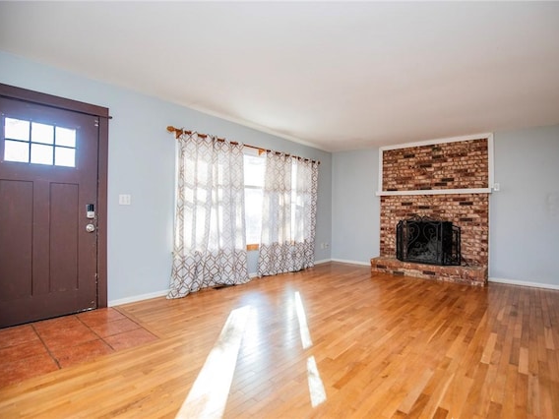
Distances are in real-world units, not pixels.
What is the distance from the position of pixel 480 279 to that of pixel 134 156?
5189mm

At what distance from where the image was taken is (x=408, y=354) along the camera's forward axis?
2.31m

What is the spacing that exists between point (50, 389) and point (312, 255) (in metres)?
4.62

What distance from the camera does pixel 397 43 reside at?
244cm

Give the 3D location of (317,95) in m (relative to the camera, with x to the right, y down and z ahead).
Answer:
(0.46, -1.36, 3.60)

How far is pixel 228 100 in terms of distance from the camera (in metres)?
3.87

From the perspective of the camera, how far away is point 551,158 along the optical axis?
4.44 metres

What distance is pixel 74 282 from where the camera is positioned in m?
3.24

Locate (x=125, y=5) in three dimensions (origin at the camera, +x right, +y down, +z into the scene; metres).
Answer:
(-1.05, -1.40, 2.11)

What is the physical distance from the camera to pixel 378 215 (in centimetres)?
617

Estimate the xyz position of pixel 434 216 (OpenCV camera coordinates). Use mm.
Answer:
(2858, 134, 5438)

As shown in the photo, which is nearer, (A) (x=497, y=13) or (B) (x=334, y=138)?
(A) (x=497, y=13)

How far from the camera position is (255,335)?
2696 mm

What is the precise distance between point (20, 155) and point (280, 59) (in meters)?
2.61

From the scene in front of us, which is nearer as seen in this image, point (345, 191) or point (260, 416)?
point (260, 416)

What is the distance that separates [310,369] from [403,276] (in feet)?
11.9

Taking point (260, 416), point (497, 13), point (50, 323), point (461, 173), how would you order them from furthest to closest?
point (461, 173) > point (50, 323) > point (497, 13) > point (260, 416)

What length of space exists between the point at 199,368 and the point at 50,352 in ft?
4.00

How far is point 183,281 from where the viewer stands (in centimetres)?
395

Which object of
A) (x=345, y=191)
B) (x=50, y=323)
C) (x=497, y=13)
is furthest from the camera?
(x=345, y=191)

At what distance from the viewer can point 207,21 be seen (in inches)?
88.5

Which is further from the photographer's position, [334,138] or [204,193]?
[334,138]

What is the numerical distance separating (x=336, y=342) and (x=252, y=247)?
2.72 meters
